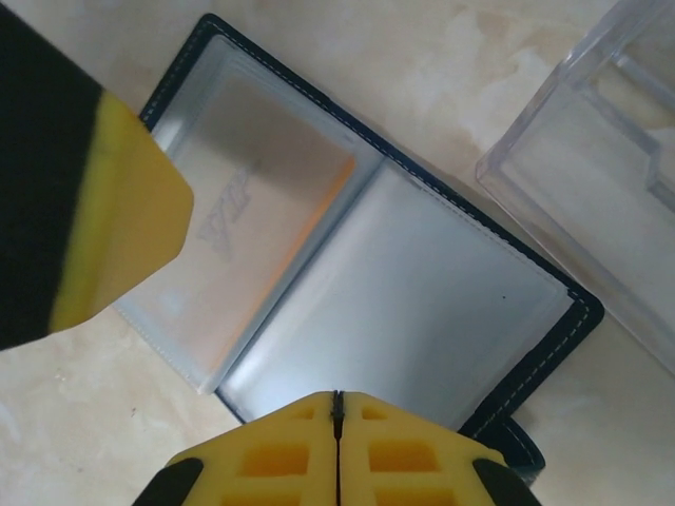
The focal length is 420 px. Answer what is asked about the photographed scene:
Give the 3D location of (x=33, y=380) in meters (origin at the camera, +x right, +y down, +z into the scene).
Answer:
(-0.130, 0.052, 0.175)

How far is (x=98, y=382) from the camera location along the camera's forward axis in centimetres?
16.5

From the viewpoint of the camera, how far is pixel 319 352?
0.409 feet

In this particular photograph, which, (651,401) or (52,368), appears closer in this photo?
(651,401)

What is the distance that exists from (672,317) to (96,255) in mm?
136

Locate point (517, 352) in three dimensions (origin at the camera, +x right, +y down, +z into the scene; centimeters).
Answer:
(4.8, 2.6, 11.1)

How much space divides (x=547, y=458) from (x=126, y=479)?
15.3 cm

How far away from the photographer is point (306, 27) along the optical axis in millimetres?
138

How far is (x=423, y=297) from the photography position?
4.57 inches

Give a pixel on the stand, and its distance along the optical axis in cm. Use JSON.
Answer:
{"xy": [601, 158], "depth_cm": 11.4}

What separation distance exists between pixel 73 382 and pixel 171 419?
0.049 m

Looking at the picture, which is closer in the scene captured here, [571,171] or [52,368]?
[571,171]

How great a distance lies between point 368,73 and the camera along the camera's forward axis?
0.434 ft

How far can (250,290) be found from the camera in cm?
13.0

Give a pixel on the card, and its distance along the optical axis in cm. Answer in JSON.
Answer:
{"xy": [253, 200], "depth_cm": 13.1}

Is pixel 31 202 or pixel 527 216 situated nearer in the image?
pixel 31 202

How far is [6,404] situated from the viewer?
179 millimetres

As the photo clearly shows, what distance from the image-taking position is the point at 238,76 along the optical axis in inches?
5.48

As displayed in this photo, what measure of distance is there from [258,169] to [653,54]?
0.115 m
